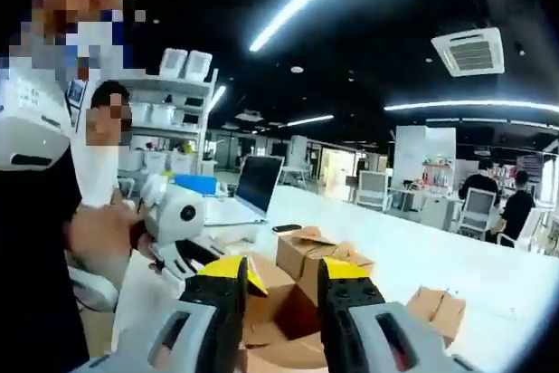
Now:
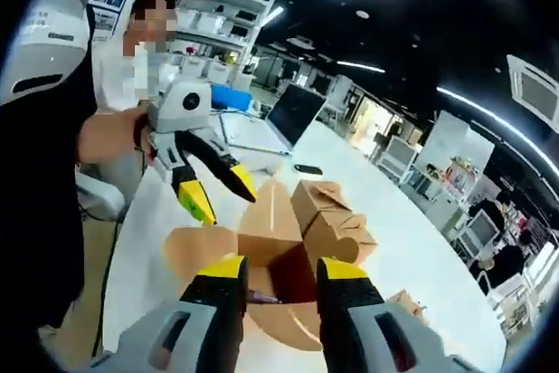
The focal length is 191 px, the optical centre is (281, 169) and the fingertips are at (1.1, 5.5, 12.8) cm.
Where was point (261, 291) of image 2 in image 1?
[272, 343]
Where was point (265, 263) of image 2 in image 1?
[268, 316]
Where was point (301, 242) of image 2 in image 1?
[295, 284]
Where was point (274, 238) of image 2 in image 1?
[268, 288]
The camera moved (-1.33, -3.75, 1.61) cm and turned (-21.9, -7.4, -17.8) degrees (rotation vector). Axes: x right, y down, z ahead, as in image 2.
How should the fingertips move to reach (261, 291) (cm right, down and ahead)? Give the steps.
Match in image 1: (272, 343)
Lens distortion: too large to triangulate
Estimated depth ~ 24.6 cm
Right of the camera ~ -3.1 cm
Down from the camera ~ 18.6 cm
From the fingertips = (right, down, depth) - fingertips = (-3.1, 18.6, 24.6) - (1.1, 5.5, 12.8) = (-4.2, 13.1, 11.8) cm
Is that point where the fingertips would close? no
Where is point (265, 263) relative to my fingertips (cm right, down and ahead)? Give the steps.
Match in image 1: (268, 316)
Lens distortion: too large to triangulate
Estimated depth ~ 28.2 cm
Right of the camera ~ -2.7 cm
Down from the camera ~ 15.3 cm
From the fingertips = (right, down, depth) - fingertips = (-2.7, 15.3, 28.2) - (1.1, 5.5, 12.8) = (-3.8, 9.8, 15.4) cm
Is that point where the fingertips would close? no
